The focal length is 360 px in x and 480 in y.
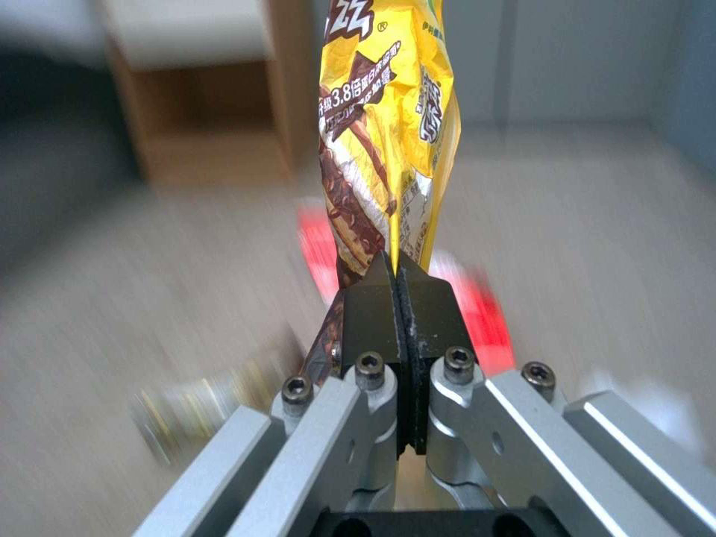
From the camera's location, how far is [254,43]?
76.2 cm

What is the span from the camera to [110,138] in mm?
809

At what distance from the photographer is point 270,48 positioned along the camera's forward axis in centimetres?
75.6

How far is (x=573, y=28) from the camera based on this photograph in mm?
818

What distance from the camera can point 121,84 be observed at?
79.8cm

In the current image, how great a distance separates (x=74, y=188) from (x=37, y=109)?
0.392 ft

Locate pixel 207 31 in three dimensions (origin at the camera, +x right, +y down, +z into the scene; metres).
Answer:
(-0.319, -0.373, 0.765)

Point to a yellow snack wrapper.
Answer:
[384,142]

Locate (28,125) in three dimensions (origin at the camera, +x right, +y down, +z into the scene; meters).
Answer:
(-0.591, -0.189, 0.647)

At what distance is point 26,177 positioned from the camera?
0.644 meters

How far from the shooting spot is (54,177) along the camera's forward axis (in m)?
0.691

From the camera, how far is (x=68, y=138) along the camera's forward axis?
715 mm
